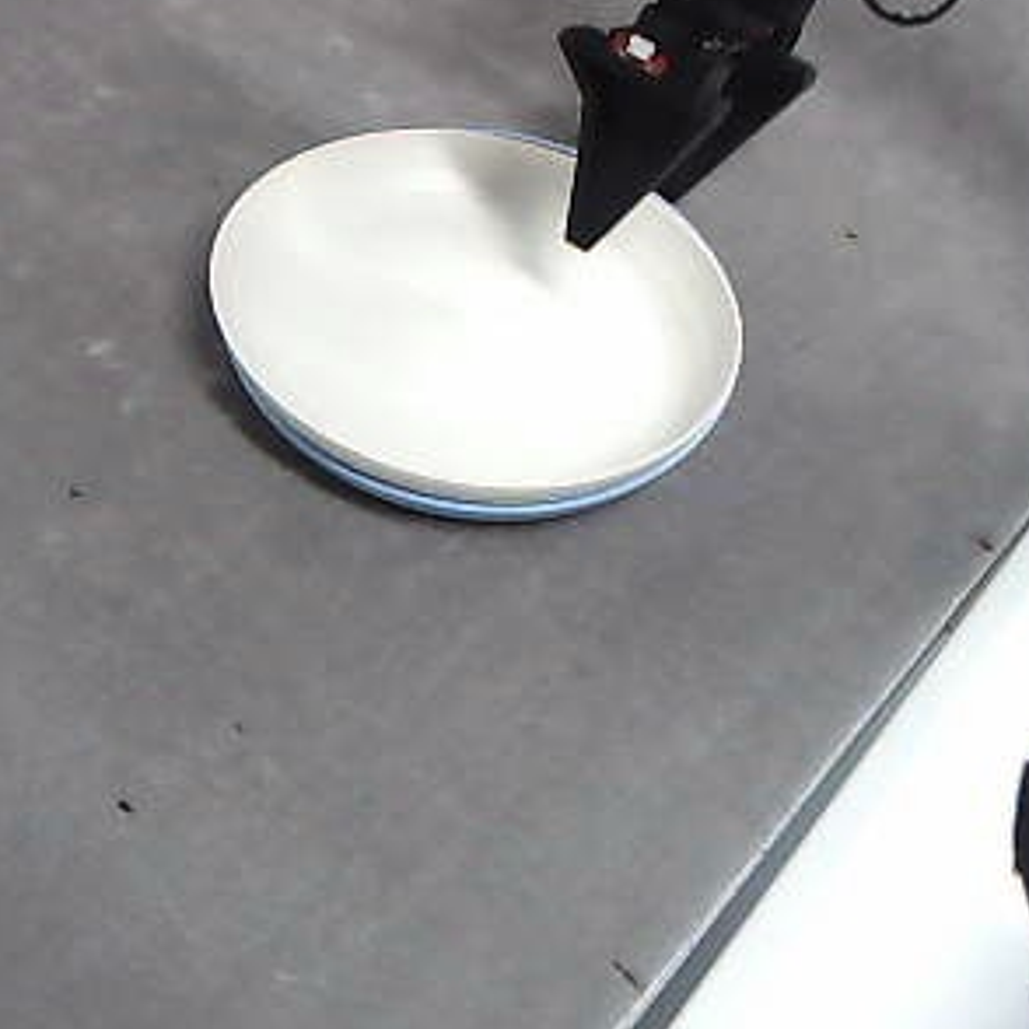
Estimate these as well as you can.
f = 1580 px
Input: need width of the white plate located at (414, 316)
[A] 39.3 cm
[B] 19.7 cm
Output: [B]
